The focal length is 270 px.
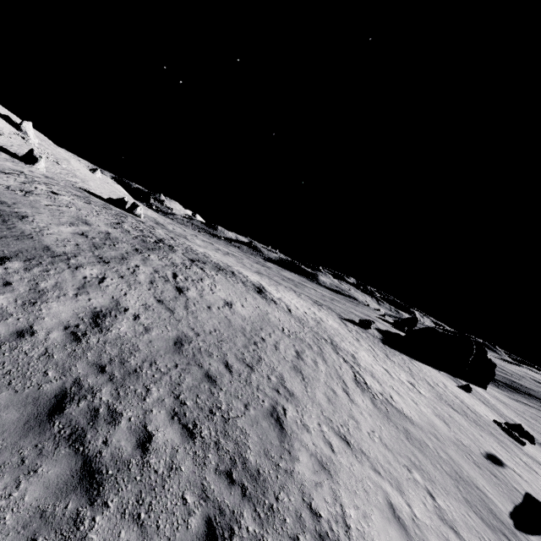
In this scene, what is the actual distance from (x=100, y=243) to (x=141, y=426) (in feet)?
39.5

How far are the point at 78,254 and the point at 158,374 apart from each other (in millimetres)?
7680

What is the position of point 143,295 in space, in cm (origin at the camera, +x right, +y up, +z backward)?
(-541, -106, -1150)

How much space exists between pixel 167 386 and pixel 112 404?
4.90 feet

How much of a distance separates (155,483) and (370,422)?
10137 mm

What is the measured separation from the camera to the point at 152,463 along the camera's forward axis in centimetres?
545

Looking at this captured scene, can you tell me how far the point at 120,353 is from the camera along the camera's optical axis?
25.5ft

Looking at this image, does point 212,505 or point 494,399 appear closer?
point 212,505

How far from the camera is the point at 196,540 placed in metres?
4.66

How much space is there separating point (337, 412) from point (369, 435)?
1.59 m

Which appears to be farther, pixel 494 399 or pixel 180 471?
pixel 494 399

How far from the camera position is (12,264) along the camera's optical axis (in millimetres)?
8844

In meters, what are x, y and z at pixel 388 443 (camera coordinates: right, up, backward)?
(4.99, -7.31, -11.44)

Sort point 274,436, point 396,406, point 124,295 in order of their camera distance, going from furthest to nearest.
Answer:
point 396,406 → point 124,295 → point 274,436

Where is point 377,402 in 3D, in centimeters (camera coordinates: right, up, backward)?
(584, -723, -1478)

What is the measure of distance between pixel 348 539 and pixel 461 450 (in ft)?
46.9

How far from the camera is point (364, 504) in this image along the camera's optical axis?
7320 mm

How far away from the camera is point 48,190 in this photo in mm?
21859

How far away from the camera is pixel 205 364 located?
363 inches

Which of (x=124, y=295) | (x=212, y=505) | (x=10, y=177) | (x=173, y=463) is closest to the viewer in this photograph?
(x=212, y=505)

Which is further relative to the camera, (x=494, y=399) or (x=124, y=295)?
(x=494, y=399)

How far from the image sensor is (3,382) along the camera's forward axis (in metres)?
5.55

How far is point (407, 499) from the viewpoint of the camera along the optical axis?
28.4ft
